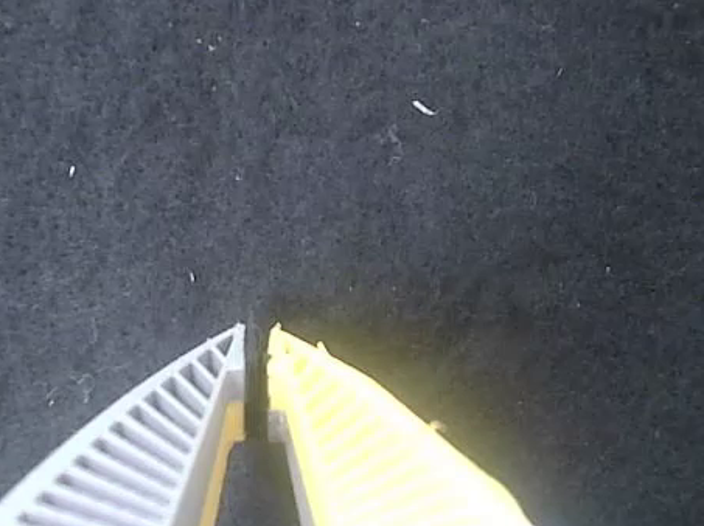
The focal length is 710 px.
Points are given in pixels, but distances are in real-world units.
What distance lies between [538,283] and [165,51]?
0.281ft

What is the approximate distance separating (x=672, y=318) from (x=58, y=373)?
0.12 m

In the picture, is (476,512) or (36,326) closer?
(476,512)

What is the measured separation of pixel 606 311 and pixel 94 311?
0.322ft

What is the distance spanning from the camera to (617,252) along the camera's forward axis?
0.455ft

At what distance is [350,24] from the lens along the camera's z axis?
138 mm

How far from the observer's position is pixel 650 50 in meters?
0.14

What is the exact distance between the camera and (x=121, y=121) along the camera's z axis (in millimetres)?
136

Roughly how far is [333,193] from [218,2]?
44 mm

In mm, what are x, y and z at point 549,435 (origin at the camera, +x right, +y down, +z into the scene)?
(37, 33, 138)

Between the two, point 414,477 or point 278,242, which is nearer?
point 414,477

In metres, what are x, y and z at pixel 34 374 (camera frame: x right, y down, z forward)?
(-0.060, 0.021, 0.133)

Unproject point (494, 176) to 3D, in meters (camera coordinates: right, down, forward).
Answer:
(0.028, -0.017, 0.138)

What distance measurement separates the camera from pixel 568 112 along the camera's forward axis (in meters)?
0.14

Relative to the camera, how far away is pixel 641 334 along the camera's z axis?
0.14 meters

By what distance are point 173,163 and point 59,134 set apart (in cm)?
2.3

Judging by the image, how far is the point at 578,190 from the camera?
13.9 centimetres

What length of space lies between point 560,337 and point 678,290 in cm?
2.4

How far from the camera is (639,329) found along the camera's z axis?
13.9 centimetres

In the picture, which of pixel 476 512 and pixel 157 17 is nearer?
pixel 476 512

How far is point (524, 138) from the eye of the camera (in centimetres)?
13.9
